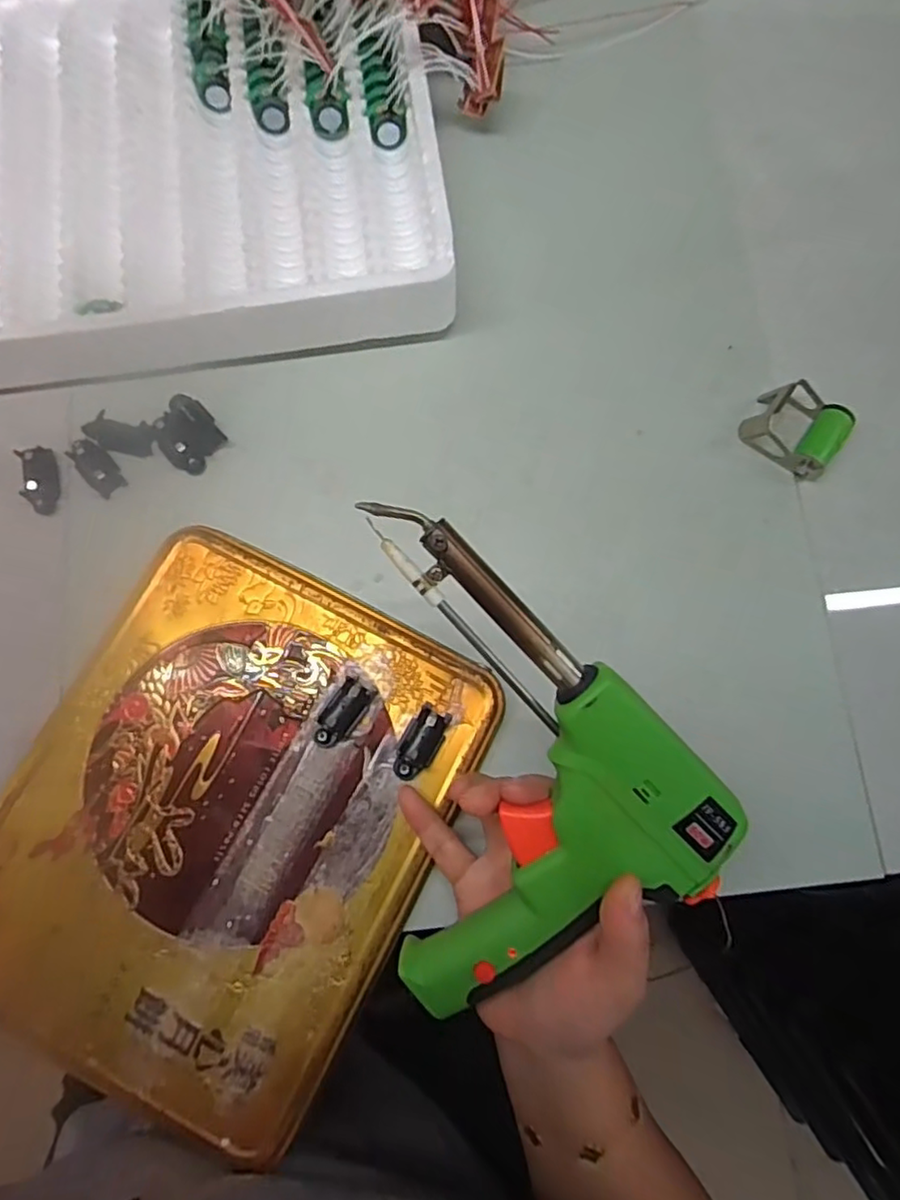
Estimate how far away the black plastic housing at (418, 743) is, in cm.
30.4
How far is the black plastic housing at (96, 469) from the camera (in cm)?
34.3
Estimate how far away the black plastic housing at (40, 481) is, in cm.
34.1
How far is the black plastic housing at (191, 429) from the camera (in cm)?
34.8
